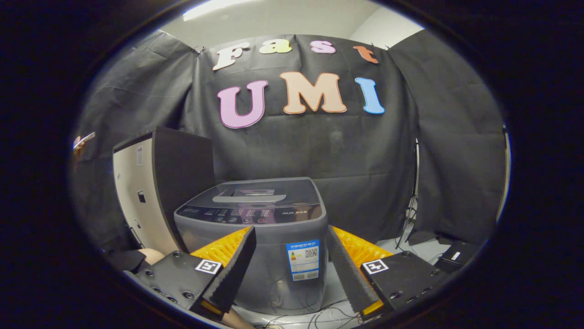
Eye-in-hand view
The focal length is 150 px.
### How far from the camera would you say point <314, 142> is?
Approximately 70.8 cm

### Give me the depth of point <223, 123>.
Approximately 71.6 cm

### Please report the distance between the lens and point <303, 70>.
Approximately 65.9 cm

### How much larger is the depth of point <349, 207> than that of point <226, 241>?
Approximately 64.0 cm

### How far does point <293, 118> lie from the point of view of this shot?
Approximately 69.1 cm

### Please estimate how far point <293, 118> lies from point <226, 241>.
Approximately 68.9 cm

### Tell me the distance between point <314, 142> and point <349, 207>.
Approximately 43.2 cm

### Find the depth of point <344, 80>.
Approximately 67.0 cm

